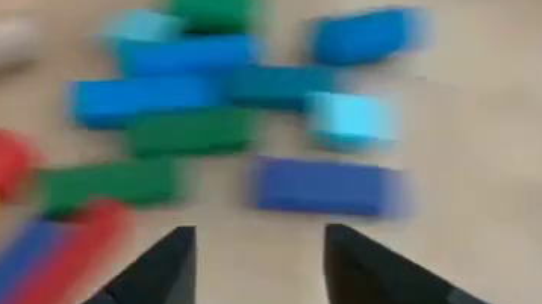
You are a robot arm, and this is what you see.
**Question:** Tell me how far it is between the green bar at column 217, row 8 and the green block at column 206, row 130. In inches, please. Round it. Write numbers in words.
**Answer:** Three inches.

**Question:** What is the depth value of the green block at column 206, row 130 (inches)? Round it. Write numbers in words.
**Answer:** Ten inches.

